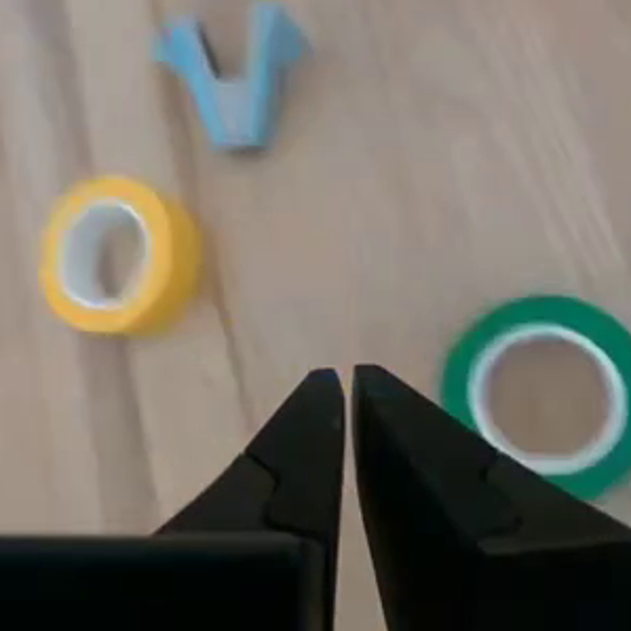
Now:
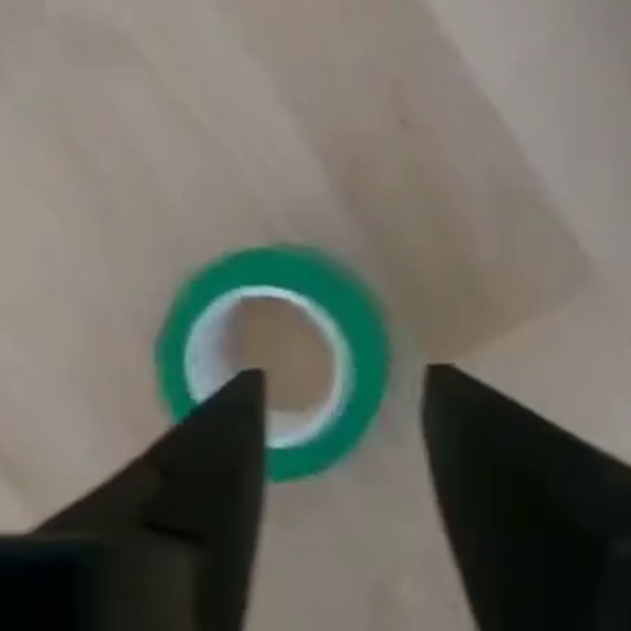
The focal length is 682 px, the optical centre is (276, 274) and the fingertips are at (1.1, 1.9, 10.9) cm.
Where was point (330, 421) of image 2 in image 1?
[598, 457]
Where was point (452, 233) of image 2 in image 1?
out of view
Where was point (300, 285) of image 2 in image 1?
[596, 337]
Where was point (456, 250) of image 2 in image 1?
out of view
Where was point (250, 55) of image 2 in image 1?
[580, 140]
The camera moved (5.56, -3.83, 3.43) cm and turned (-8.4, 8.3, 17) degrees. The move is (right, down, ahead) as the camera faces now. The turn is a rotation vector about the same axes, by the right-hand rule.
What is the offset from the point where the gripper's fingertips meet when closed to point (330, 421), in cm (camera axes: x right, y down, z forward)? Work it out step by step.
In image 1: (598, 457)
Lens distortion: small
Corrected for the turn = (598, 457) rotated by (8.4, -8.3, -17) degrees = (502, 267)
Parallax in x = 502 - 330 = 172 px
Pixels from centre = 502 - 276 = 226 px
Depth = (focal length · move right - pixels from centre · move ahead) / parallax = (682 · 5.56 - 226 · 3.43) / 172 = (3791.92 - 775.18) / 172 = 3016.74 / 172 = 17.5 cm
Right of the camera = (x - centre x) · depth / focal length = (330 - 276) · 17.5 / 682 = 1.4 cm
Down from the camera = (y - centre y) · depth / focal length = (421 - 274) · 17.5 / 682 = 3.8 cm
Offset = (right, down, depth) - fingertips = (1.4, 3.8, 17.5) - (1.1, 1.9, 10.9) = (0.3, 1.9, 6.6) cm
If I closed now, would that point be between the fingertips? no
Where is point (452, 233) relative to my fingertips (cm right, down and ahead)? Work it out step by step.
In image 1: out of view, so can't triangulate
Depth ≈ 18.6 cm
Right of the camera = (x - centre x) · depth / focal length = (452 - 276) · 18.6 / 682 = 4.8 cm
Down from the camera = (y - centre y) · depth / focal length = (233 - 274) · 18.6 / 682 = -1.1 cm
Offset = (right, down, depth) - fingertips = (4.8, -1.1, 18.6) - (1.1, 1.9, 10.9) = (3.7, -3.0, 7.7) cm
If I closed now, would that point be between the fingertips? no
